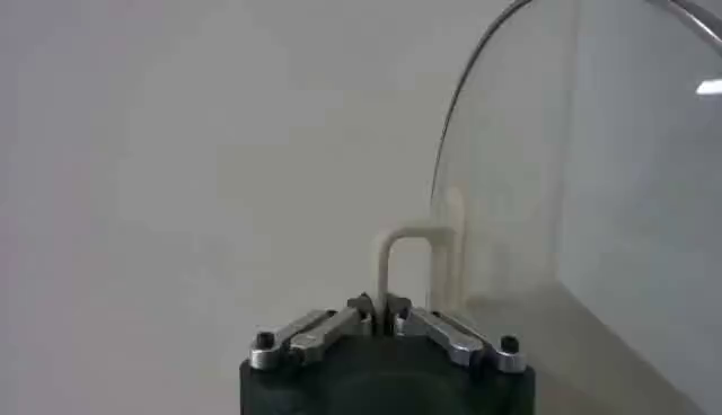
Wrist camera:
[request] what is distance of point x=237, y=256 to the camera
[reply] approximately 56.9 centimeters
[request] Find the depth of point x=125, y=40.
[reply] approximately 55.5 centimeters
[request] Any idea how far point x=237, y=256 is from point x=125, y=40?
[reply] approximately 36.6 centimeters
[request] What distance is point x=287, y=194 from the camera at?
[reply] approximately 55.0 centimeters
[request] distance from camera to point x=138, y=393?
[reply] approximately 61.2 centimeters
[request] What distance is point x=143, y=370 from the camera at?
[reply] approximately 60.8 centimeters
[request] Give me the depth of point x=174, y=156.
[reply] approximately 56.8 centimeters
